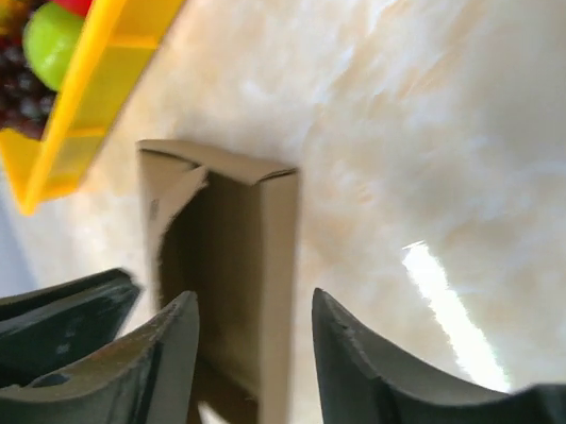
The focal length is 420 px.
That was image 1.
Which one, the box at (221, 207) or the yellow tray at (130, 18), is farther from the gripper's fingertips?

yellow tray

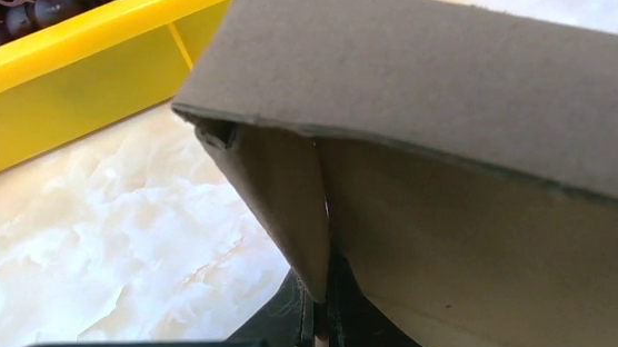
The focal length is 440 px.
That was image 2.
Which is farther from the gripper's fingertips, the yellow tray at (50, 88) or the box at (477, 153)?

yellow tray

